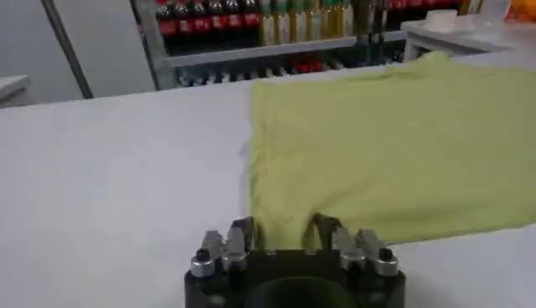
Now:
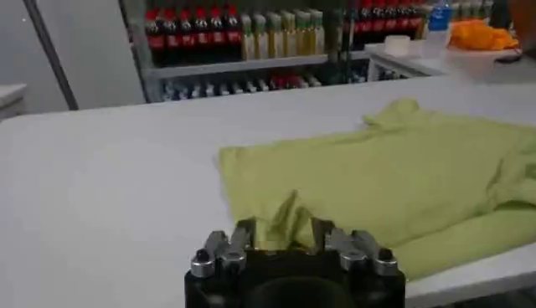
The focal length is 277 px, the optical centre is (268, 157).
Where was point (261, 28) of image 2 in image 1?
[282, 9]
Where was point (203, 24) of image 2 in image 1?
[218, 6]
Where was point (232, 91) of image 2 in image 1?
[250, 79]
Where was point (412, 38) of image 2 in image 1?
[458, 14]
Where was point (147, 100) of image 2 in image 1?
[159, 89]
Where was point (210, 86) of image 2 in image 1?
[226, 75]
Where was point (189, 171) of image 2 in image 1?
[184, 177]
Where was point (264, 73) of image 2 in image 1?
[284, 60]
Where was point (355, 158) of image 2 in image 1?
[417, 160]
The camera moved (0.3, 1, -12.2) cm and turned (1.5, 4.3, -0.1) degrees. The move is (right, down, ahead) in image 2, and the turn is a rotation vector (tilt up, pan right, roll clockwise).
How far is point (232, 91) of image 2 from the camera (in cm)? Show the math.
In image 1: (250, 79)
Lens distortion: small
Corrected for the turn = (250, 79) rotated by (-1.5, -4.3, 0.1) degrees = (229, 86)
Disparity in y = 86 - 91 = -5 px, too small to triangulate
Depth by eye: about 149.6 cm
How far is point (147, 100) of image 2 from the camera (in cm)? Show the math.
In image 1: (159, 89)
Lens distortion: small
Corrected for the turn = (159, 89) rotated by (-1.5, -4.3, 0.1) degrees = (135, 94)
Disparity in x = 135 - 147 = -12 px
Pixels from centre = 135 - 268 = -133 px
Depth = (focal length * move right - pixels from centre * move ahead) / disparity = (277 * 0.3 - (-133) * (-12.2)) / (-12) = (83.1 - 1622.6) / (-12) = -1539.5 / (-12) = 128.3 cm
